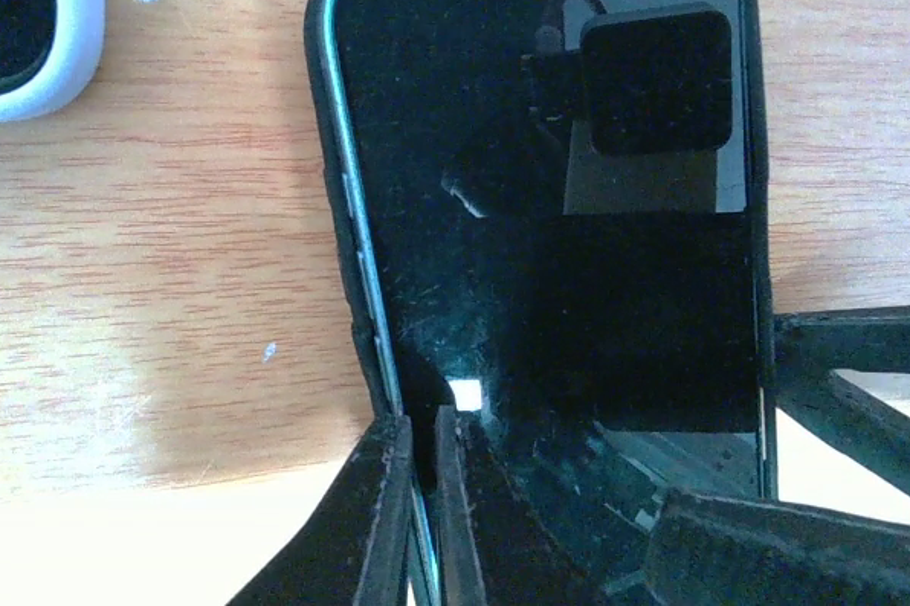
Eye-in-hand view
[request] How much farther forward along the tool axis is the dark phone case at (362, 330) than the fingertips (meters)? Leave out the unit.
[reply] 0.007
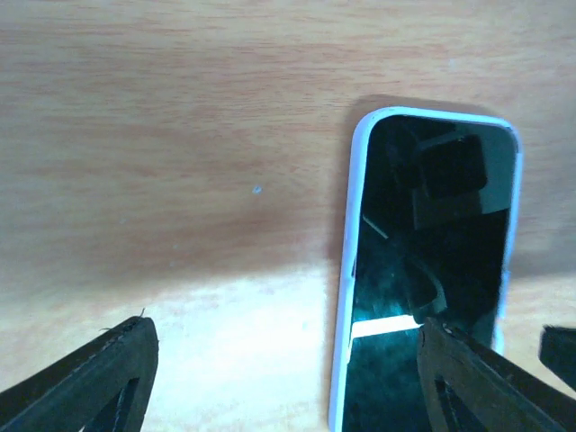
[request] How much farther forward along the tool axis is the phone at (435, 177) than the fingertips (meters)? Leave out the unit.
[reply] 0.068
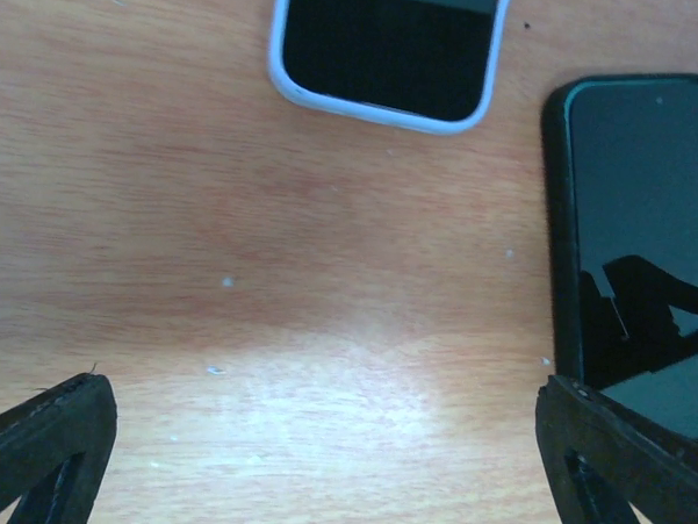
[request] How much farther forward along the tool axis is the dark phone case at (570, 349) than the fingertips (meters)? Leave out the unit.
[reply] 0.067
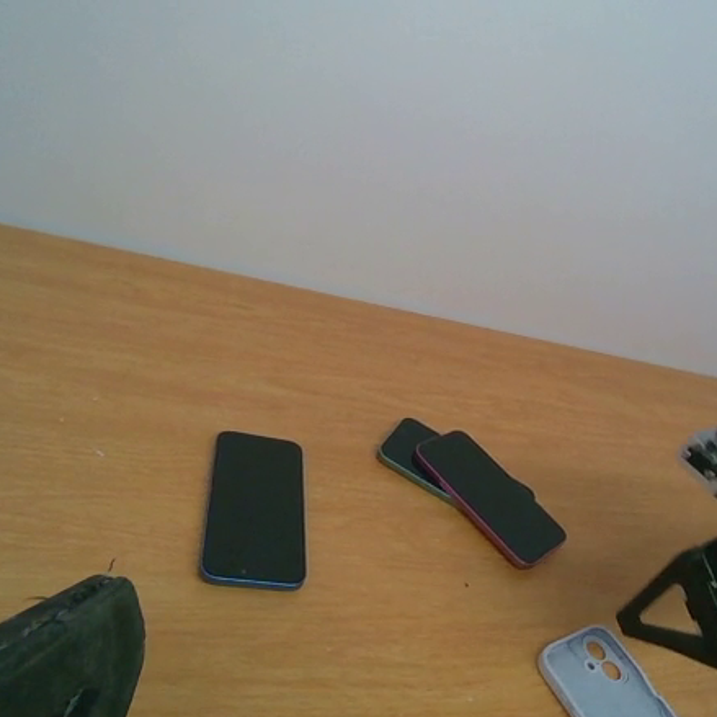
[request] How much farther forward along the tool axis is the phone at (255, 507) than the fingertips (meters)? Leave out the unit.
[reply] 0.312
